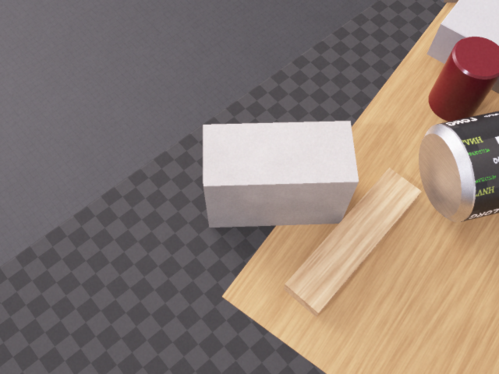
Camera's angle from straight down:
26°
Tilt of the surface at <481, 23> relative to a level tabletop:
0°
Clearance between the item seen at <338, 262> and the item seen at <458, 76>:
0.054 m
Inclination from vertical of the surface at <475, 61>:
90°
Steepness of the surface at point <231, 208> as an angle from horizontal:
90°
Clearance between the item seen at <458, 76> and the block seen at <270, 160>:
0.075 m
